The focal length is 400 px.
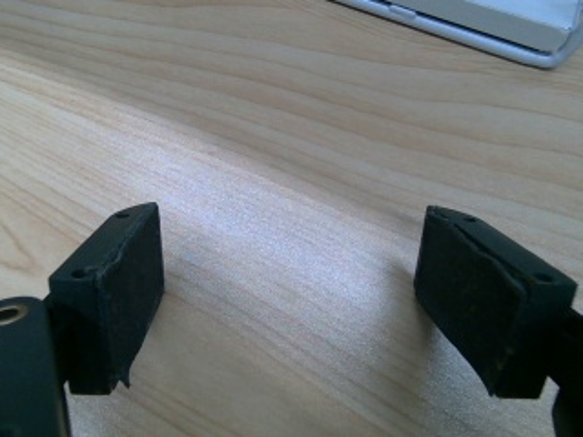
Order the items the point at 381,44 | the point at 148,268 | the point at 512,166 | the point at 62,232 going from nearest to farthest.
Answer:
the point at 148,268 → the point at 62,232 → the point at 512,166 → the point at 381,44

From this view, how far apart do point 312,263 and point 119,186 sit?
0.203 feet

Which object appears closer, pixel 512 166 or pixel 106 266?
pixel 106 266

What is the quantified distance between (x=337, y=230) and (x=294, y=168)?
0.080 feet

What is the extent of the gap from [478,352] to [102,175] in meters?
0.108

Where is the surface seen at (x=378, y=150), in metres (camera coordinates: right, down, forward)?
(0.027, -0.022, 0.130)

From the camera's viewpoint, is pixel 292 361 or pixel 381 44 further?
pixel 381 44

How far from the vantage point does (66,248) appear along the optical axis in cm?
10.5

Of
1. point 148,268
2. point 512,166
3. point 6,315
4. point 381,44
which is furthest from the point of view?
point 381,44

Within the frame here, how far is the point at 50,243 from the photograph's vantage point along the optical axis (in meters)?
0.105

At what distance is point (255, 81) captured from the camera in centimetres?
14.1

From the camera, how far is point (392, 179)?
125mm

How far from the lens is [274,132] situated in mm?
130

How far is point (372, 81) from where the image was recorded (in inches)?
5.69

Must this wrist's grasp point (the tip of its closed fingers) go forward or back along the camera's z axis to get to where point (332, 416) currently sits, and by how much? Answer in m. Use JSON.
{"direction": "back", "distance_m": 0.021}

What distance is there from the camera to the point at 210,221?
0.370ft

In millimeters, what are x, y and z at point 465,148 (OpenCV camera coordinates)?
(56, -23, 133)

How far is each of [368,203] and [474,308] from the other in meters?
0.051

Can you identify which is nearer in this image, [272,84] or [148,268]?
[148,268]

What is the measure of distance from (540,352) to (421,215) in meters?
0.057

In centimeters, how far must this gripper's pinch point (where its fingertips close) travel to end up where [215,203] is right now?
2.4

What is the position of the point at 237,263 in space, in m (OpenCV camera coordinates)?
(-0.015, 0.012, 0.107)

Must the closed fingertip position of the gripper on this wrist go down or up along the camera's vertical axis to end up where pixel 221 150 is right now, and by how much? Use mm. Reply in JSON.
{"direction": "up", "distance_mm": 28}

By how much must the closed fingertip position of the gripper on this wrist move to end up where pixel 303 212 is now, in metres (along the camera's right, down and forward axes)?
(0.004, -0.008, 0.004)

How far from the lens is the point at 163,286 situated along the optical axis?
101 millimetres

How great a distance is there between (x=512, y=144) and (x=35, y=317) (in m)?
0.141

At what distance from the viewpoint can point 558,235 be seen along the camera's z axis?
12.0 cm
